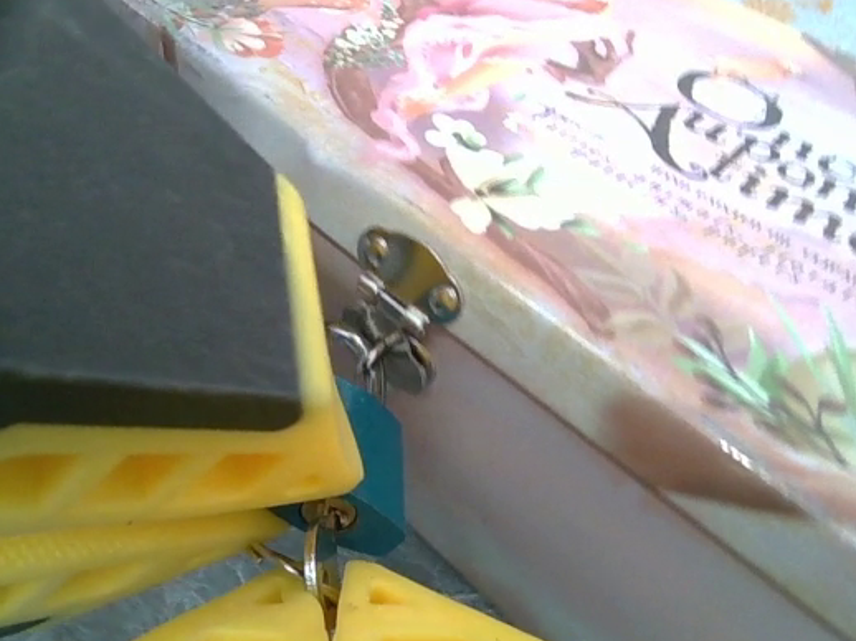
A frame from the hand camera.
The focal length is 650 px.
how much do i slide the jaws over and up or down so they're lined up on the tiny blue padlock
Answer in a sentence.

The move is 0.005 m right and 0.009 m up.

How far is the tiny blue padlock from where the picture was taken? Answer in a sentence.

I'd say 0.093 m.

